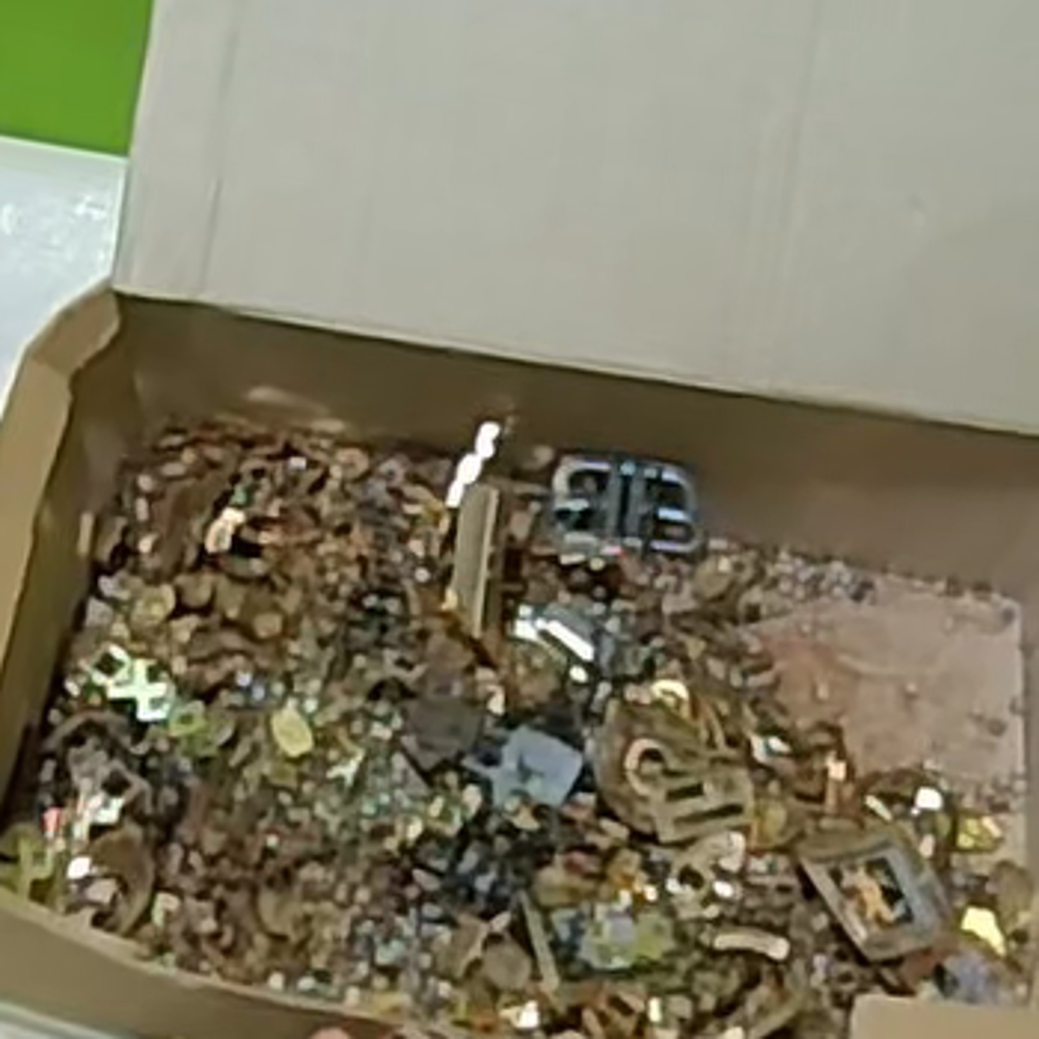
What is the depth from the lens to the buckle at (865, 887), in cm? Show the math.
Edge pixels: (843, 827), (919, 956)
Real span parallel to the image plane ≈ 4.5 cm
Apparent span = √((919 − 843)² + (956 − 827)²) = 150 px
Focal length ≈ 1890 px
Distance = focal length × real span / apparent span = 1890 × 4.5 / 150 = 56.7 cm
